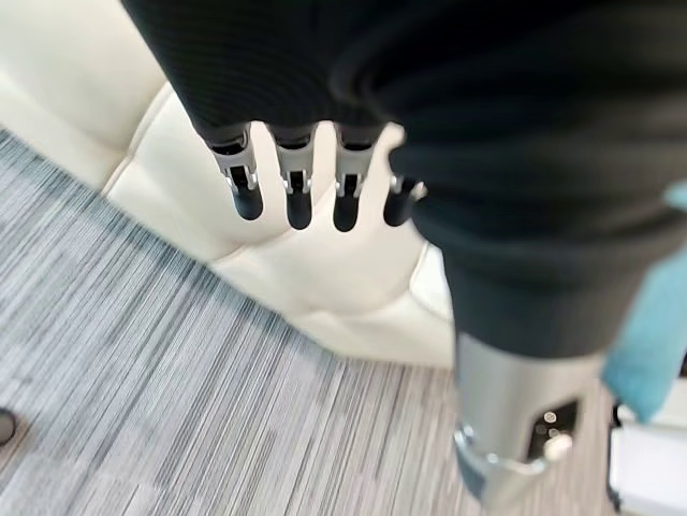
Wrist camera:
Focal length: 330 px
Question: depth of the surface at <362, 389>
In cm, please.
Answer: 88 centimeters

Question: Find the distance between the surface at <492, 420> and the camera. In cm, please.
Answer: 8 centimeters

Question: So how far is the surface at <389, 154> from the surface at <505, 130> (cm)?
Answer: 3 centimeters

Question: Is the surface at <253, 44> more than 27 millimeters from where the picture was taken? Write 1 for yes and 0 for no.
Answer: 1

